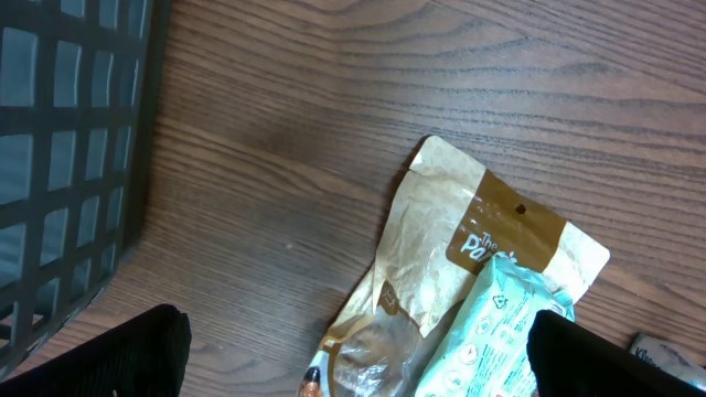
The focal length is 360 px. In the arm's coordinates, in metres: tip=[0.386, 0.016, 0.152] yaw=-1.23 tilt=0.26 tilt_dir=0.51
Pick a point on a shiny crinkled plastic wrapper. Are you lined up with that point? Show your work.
Shiny crinkled plastic wrapper: pixel (461, 218)
Where the gripper would land: (363, 204)
Gap right in the image: about 0.062 m
Gap up in the image: about -0.003 m
Image right, in the arm's axes = (cos(yaw), sin(yaw)) = (cos(-1.23), sin(-1.23)) = (0.334, -0.942)
Image up, in the arm's axes = (-sin(yaw), cos(yaw)) = (0.942, 0.334)
Move = gap right * image right + gap up * image up = 0.062 * (0.334, -0.942) + (-0.003) * (0.942, 0.334) = (0.018, -0.059) m
New position = tip + move = (0.386, 0.016) + (0.018, -0.059) = (0.404, -0.043) m
Length of the move = sqrt(0.018^2 + (-0.059)^2) = 0.062 m
Lined up (within 0.02 m)? 0.062 >= 0.02, so no
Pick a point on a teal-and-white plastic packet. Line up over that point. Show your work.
Teal-and-white plastic packet: pixel (479, 364)
Where the gripper would land: (363, 204)
Gap right in the image: about 0.072 m
Gap up in the image: about -0.086 m
Image right, in the arm's axes = (cos(yaw), sin(yaw)) = (cos(-1.23), sin(-1.23)) = (0.334, -0.942)
Image up, in the arm's axes = (-sin(yaw), cos(yaw)) = (0.942, 0.334)
Move = gap right * image right + gap up * image up = 0.072 * (0.334, -0.942) + (-0.086) * (0.942, 0.334) = (-0.057, -0.097) m
New position = tip + move = (0.386, 0.016) + (-0.057, -0.097) = (0.329, -0.081) m
Length of the move = sqrt((-0.057)^2 + (-0.097)^2) = 0.113 m
Lined up already (within 0.02 m)? 0.113 >= 0.02, so no
